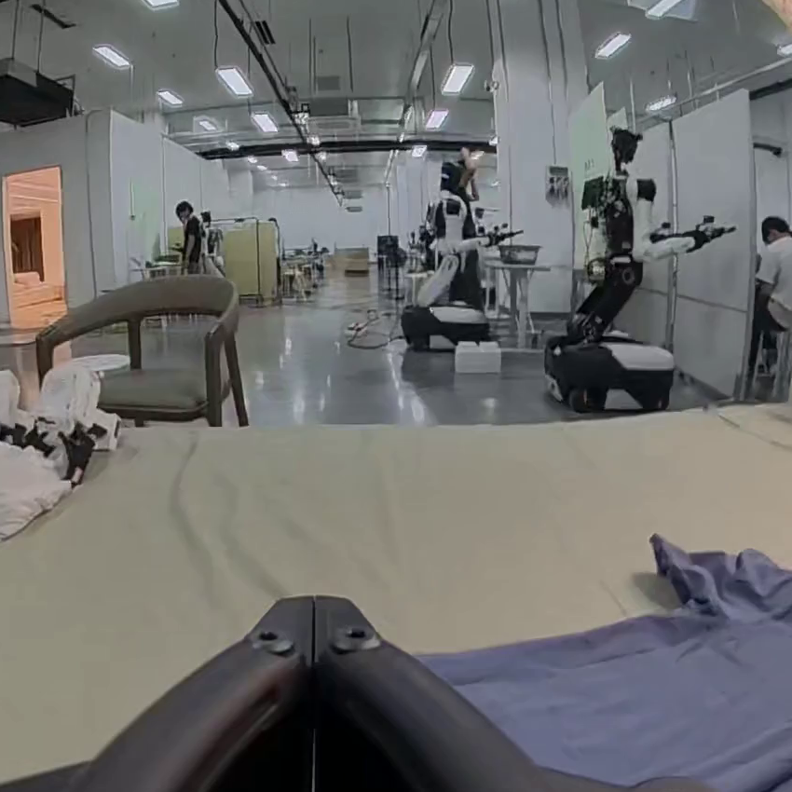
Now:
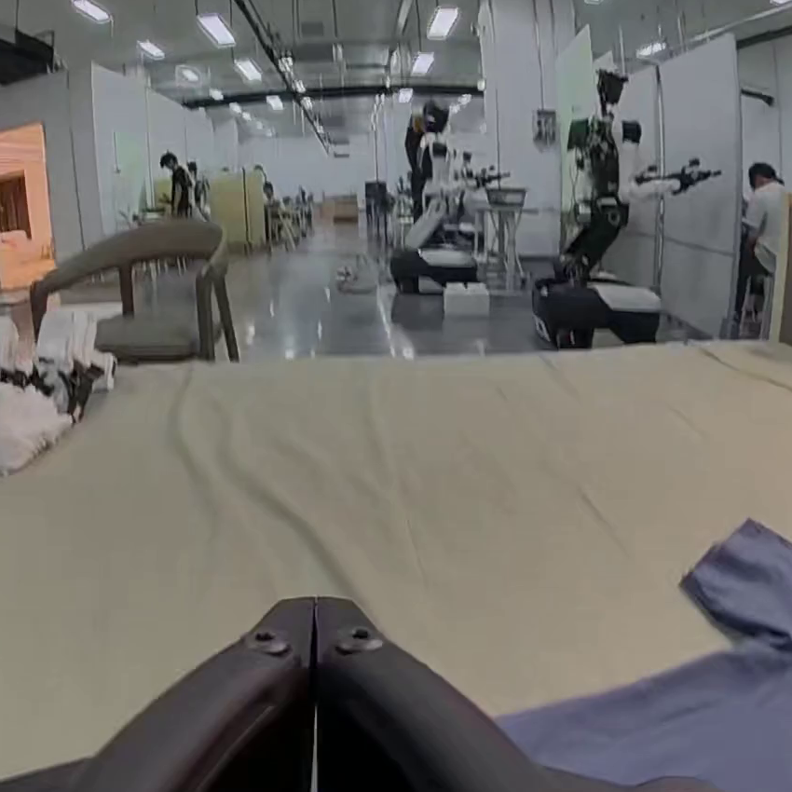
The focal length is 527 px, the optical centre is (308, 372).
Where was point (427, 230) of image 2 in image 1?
[439, 288]
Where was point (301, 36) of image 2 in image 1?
[317, 90]
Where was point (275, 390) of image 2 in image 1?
[282, 462]
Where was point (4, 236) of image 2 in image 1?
[17, 276]
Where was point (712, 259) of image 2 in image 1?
[726, 316]
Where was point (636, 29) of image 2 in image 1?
[647, 84]
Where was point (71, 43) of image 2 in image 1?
[91, 88]
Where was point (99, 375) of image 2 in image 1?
[101, 435]
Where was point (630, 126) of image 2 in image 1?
[644, 184]
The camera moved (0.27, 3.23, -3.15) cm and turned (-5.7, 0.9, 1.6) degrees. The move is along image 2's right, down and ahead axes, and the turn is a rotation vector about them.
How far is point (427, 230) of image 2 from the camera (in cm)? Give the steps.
In image 1: (439, 288)
Lens distortion: small
Corrected for the turn = (439, 288) rotated by (5.7, -0.9, -1.6) degrees = (430, 230)
Parallax in x = 430 − 427 = 3 px, too small to triangulate
Depth by eye ≈ 413.3 cm
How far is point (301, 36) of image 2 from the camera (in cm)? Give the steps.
In image 1: (317, 90)
Lens distortion: too large to triangulate
Depth by eye ≈ 741.3 cm
